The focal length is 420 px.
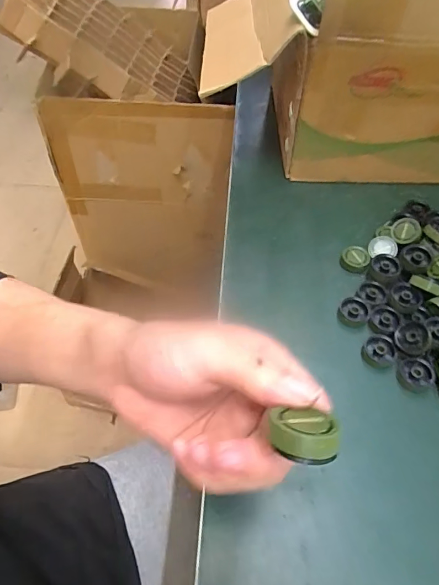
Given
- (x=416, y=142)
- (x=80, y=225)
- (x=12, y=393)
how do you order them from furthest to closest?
(x=12, y=393)
(x=80, y=225)
(x=416, y=142)

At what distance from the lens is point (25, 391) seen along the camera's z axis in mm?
1060

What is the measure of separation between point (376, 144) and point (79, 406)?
93.3 cm

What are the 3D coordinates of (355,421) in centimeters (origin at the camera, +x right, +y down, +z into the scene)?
(10.1, 9.6, 31.2)

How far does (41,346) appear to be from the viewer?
0.891 ft

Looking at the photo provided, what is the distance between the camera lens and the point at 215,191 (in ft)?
2.885

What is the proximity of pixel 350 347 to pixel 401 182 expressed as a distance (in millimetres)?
226

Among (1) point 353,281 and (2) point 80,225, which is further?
(2) point 80,225

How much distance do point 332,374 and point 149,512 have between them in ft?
0.849

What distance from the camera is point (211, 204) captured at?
901mm

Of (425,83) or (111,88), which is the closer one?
(425,83)

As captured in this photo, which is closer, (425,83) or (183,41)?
(425,83)

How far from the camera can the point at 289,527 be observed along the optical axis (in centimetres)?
27.2

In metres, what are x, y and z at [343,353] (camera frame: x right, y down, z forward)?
(0.101, 0.050, 0.344)

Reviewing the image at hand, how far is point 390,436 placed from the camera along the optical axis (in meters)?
0.306

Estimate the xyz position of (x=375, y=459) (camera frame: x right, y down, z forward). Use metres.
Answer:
(0.109, 0.117, 0.294)

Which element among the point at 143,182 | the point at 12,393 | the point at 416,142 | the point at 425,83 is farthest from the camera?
the point at 12,393

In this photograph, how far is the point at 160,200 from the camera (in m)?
0.902

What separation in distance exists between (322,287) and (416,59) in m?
0.207

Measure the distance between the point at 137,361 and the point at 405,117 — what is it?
0.354m

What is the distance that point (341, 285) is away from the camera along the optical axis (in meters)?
0.386

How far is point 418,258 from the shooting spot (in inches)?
14.59

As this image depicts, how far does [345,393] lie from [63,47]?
27.24 inches
